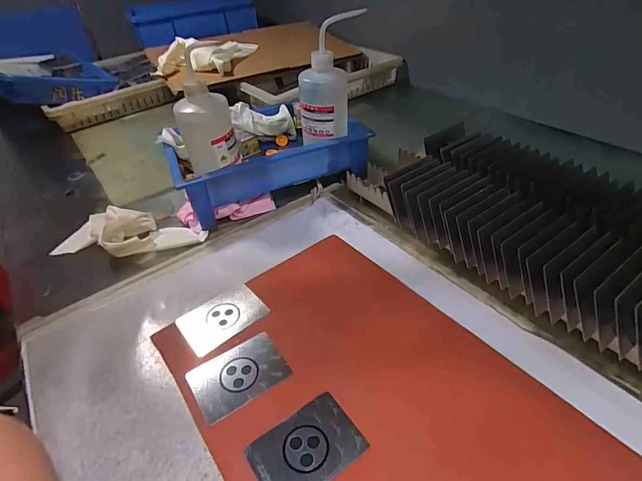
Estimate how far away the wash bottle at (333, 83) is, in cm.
56.2
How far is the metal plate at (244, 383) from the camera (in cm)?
37.9
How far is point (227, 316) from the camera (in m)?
0.43
